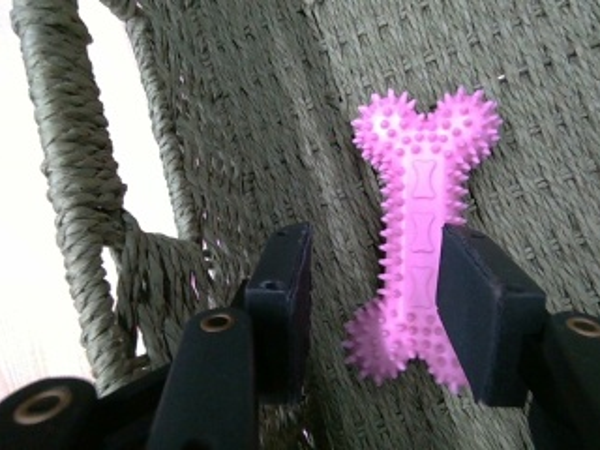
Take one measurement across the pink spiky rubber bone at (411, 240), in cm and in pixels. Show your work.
Actual span ≈ 10.4 cm
Endpoints: (395, 378), (427, 115)
Apparent span = sqrt((427 - 395)^2 + (378 - 115)^2) = 265 px
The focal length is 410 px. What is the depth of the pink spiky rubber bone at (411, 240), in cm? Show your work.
Distance = focal length * actual span / apparent span = 410 * 10.4 / 265 = 16.1 cm
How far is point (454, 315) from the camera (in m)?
0.091
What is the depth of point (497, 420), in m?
0.170
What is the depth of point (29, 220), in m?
0.230
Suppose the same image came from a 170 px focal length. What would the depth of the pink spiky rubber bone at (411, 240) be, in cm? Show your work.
Distance = focal length * actual span / apparent span = 170 * 10.4 / 265 = 6.7 cm
